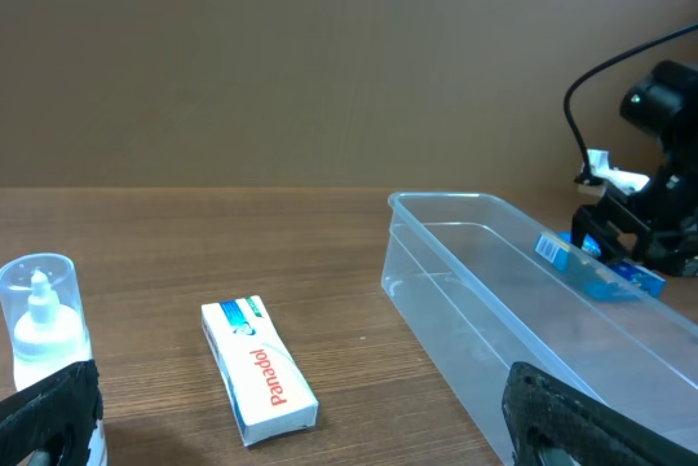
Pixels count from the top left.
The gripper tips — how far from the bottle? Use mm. approx. 146 millimeters
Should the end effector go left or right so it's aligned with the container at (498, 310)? right
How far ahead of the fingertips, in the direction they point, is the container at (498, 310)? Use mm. approx. 151 millimeters
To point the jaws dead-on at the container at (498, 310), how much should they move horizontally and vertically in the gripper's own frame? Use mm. 125 millimeters right, then 90 millimeters down
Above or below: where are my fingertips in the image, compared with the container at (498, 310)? below
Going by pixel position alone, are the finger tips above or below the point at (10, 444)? above
